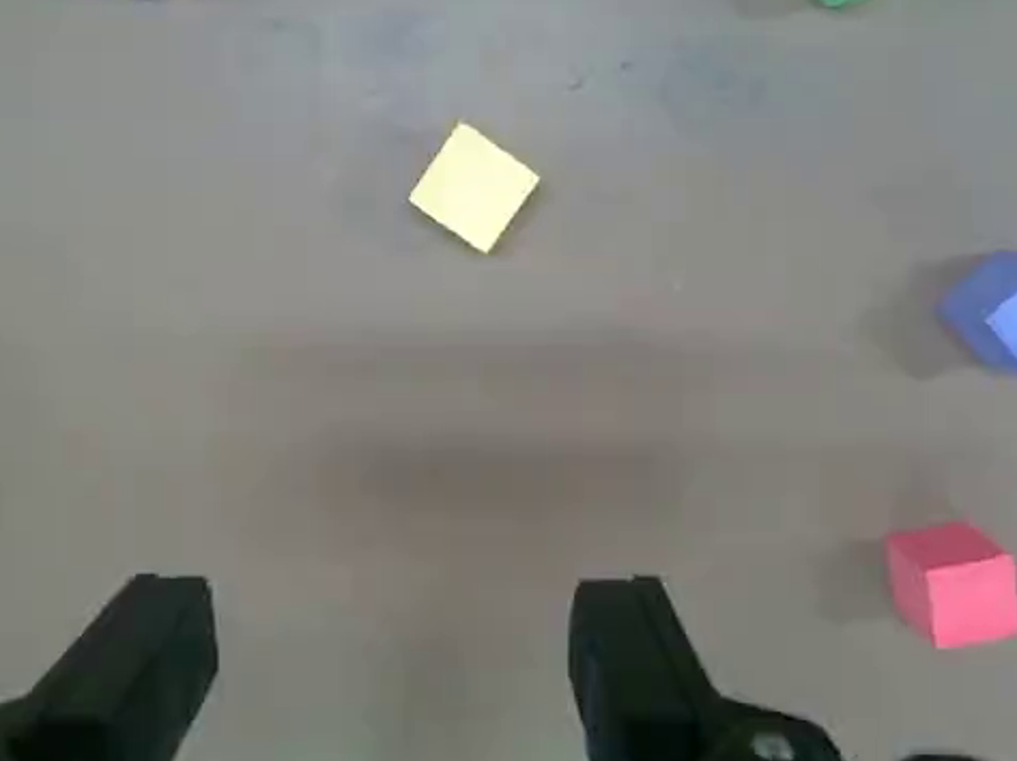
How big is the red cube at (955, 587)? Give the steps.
Physical size: about 8.1 cm
Opposite edges: (946, 525), (963, 643)
Size in the image = sqrt((963 - 946)^2 + (643 - 525)^2) = 119 px
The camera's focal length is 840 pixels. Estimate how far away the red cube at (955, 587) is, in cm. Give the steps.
Depth = focal length * physical size / size in the image = 840 * 8.1 / 119 = 57.2 cm
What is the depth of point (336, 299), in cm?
59.9
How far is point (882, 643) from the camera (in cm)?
64.1
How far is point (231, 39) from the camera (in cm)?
56.6
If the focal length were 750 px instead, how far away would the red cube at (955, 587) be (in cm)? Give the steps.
Depth = focal length * physical size / size in the image = 750 * 8.1 / 119 = 51.1 cm
